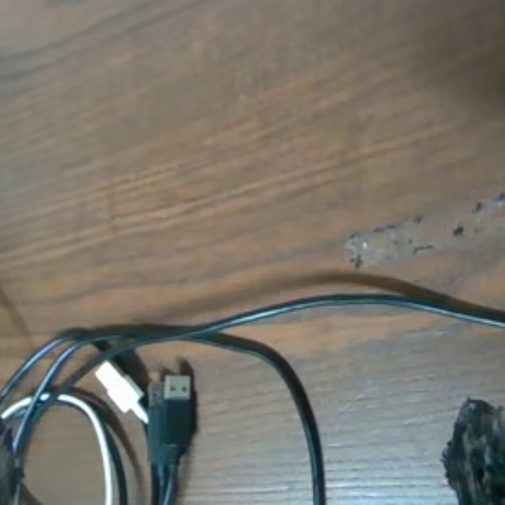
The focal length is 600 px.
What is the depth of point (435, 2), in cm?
26.5
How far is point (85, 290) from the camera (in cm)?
34.0
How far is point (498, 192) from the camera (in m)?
0.244
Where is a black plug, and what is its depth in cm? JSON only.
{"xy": [170, 393], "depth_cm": 29.9}
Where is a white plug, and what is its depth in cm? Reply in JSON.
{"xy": [124, 393], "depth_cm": 31.4}
